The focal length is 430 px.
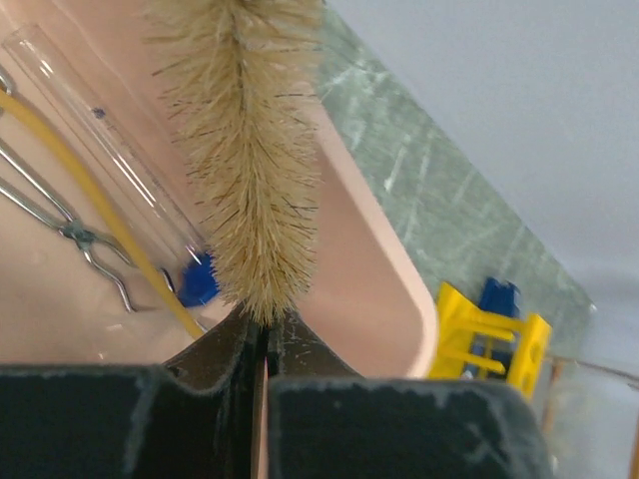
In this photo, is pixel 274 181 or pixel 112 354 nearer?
pixel 274 181

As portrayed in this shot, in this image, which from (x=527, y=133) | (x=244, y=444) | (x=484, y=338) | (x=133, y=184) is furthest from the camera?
(x=484, y=338)

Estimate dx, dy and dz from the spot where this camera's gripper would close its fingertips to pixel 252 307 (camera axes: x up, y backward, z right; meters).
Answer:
(0.002, 0.043, 0.000)

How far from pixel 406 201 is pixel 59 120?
1.028 feet

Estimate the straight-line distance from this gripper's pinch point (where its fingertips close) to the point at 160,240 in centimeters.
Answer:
14.5

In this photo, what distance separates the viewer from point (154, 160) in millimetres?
247

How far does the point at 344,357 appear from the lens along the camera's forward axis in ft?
0.80

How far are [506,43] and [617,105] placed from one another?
0.352ft

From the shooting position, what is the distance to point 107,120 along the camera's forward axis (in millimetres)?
233

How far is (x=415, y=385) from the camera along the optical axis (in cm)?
3.4

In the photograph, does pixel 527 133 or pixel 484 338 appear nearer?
pixel 527 133

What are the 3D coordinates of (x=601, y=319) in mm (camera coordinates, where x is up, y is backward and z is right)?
(-150, -837, 525)

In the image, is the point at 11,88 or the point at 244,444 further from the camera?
the point at 11,88

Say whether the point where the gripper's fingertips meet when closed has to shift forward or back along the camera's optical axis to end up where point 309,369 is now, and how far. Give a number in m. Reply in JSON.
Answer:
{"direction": "back", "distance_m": 0.070}

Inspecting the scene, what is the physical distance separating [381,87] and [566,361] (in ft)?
1.88

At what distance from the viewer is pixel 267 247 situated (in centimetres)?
9.6

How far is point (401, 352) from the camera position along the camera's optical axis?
0.23 meters

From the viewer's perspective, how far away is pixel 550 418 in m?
0.69

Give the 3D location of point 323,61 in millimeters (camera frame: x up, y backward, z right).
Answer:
(145, -352, 3)

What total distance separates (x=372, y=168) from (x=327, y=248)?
0.643 feet

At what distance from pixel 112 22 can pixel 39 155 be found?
0.280 ft

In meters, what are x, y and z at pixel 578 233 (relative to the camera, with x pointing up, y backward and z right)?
(0.008, -0.591, 0.341)

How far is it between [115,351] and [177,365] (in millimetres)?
209

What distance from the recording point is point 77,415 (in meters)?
0.03

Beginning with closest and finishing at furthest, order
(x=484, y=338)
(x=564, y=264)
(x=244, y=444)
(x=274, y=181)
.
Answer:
(x=244, y=444) < (x=274, y=181) < (x=484, y=338) < (x=564, y=264)

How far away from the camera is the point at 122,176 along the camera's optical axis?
24.7 cm

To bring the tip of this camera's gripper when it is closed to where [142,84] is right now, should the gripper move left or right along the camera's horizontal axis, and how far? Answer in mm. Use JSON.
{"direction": "left", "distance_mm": 72}
